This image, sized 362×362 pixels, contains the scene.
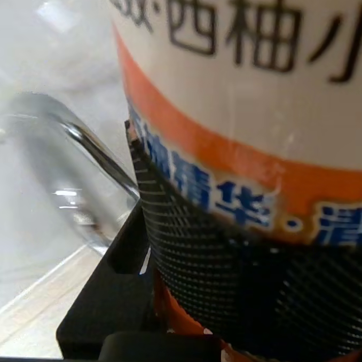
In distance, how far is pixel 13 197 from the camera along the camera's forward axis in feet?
1.454

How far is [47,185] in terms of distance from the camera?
0.453 metres

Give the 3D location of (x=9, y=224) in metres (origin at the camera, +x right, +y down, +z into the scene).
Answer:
(-0.215, 0.056, 0.463)

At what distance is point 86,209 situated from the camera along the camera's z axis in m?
0.495

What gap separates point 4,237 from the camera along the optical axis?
1.542ft

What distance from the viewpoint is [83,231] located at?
1.703 ft

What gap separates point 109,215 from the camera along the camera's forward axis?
511mm

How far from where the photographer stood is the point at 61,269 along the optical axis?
1.792ft

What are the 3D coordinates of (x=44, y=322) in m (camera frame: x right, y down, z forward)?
(-0.218, 0.227, 0.575)

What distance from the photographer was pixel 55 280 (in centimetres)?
55.0

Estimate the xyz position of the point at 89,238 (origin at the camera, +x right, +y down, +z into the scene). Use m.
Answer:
(-0.133, 0.086, 0.531)

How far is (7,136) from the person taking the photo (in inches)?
15.80
